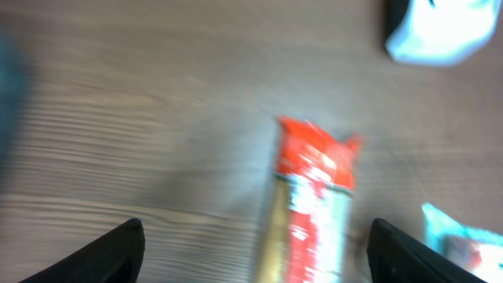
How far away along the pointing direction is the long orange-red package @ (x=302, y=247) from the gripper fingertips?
about 10.6 centimeters

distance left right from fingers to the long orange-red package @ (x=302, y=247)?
right: 4.9 centimeters

